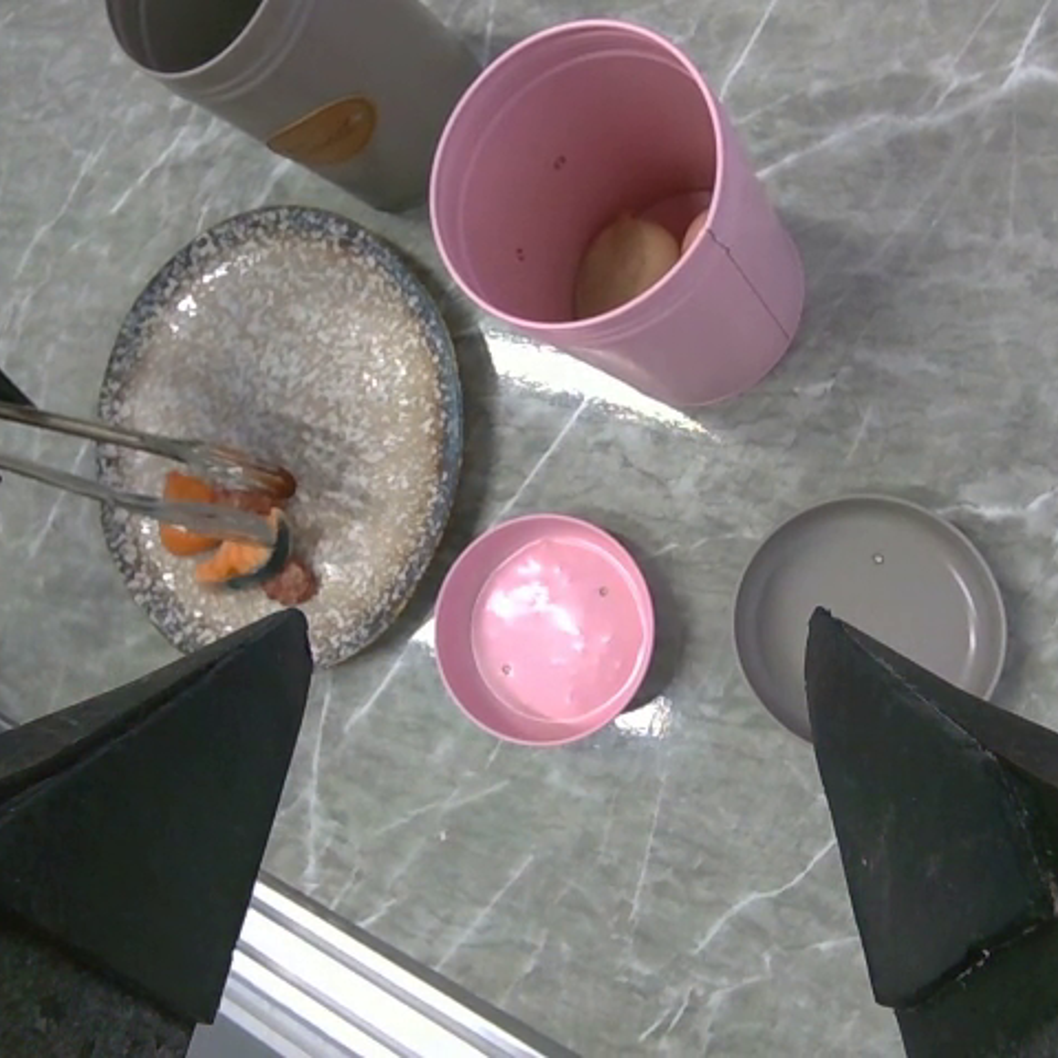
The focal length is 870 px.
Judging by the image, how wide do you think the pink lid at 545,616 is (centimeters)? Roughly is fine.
11 cm.
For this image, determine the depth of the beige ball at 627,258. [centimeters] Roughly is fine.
40 cm.
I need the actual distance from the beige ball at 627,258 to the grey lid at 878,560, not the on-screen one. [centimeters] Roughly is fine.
18 cm.
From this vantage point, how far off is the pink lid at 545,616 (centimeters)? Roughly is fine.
44 cm.
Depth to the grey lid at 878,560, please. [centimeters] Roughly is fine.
39 cm.
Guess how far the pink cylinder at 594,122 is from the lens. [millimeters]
344 mm.
